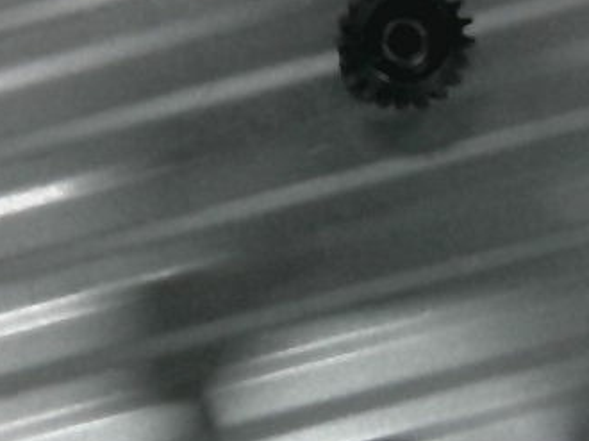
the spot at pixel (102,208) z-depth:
0.14 m.
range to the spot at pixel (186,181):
0.14 m.
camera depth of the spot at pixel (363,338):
0.15 m.
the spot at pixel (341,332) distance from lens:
0.15 m.
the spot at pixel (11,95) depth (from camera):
0.14 m.
